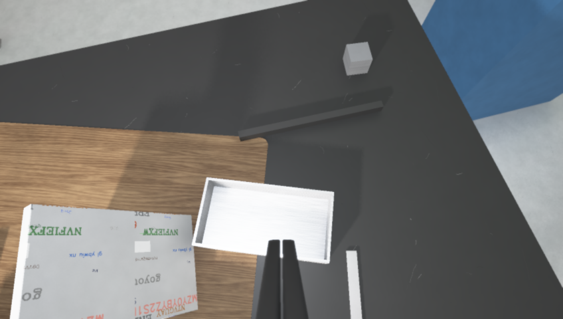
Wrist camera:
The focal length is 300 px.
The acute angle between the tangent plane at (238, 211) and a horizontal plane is 0 degrees.
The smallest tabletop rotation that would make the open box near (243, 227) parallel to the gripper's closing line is 8 degrees.
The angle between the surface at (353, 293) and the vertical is 90 degrees.
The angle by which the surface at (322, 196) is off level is 88 degrees.
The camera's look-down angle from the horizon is 70 degrees.
